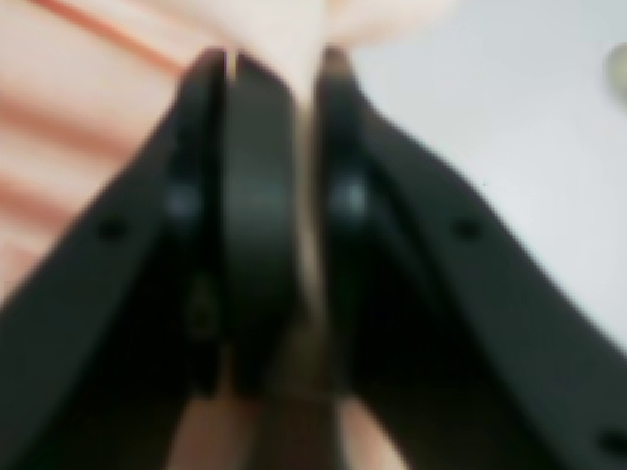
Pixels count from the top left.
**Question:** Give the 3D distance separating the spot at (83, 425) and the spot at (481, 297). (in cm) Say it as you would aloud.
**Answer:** Four centimetres.

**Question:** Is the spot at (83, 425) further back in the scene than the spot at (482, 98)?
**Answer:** No.

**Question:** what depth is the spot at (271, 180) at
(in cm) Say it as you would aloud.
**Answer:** Nine centimetres.

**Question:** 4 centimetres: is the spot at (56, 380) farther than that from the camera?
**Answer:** Yes.

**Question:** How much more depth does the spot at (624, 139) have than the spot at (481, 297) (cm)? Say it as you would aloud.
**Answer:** Forty-two centimetres.

